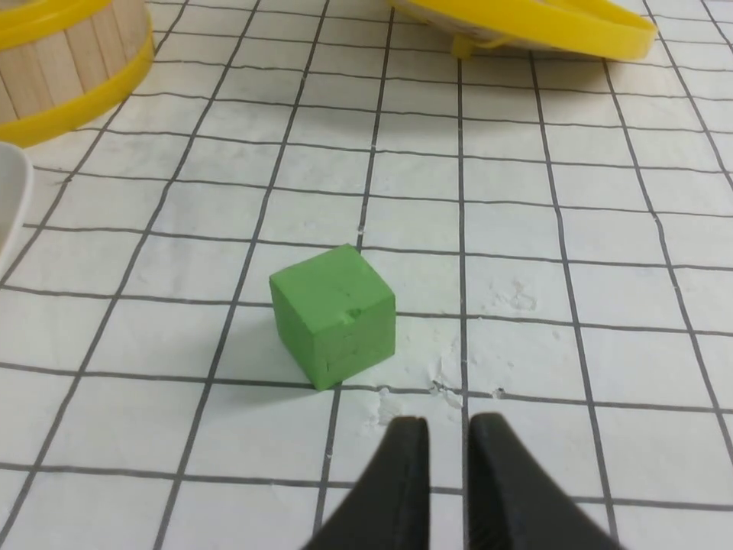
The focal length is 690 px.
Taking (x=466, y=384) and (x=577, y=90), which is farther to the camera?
(x=577, y=90)

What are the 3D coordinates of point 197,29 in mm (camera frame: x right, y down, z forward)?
(-113, -166, 483)

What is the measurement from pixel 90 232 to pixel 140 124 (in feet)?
0.302

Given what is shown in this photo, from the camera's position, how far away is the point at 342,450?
244mm

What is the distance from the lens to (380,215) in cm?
34.1

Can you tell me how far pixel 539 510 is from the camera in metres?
0.082

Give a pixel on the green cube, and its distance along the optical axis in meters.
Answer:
(334,315), 0.243 meters

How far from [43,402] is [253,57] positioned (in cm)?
27.2

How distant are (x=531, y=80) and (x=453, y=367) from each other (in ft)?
0.797

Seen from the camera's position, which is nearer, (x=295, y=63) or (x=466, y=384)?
(x=466, y=384)

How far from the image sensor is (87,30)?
1.230ft

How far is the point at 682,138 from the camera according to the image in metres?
0.390

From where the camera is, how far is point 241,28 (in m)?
0.484

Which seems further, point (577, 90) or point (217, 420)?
point (577, 90)

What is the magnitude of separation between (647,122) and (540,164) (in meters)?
0.084

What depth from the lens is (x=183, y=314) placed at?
293mm

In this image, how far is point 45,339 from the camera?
0.283 meters

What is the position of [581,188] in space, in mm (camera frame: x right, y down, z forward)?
(112, -45, 356)
